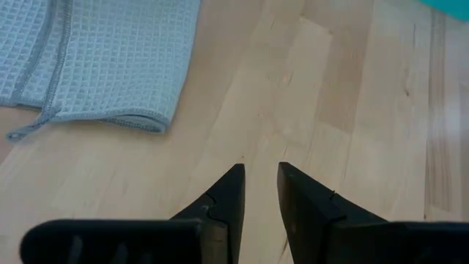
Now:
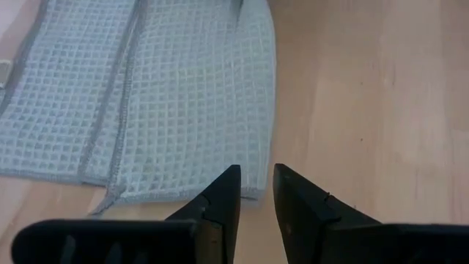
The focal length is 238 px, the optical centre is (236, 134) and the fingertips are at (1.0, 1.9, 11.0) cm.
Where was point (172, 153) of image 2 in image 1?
[102, 87]
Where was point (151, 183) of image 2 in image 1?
[83, 106]
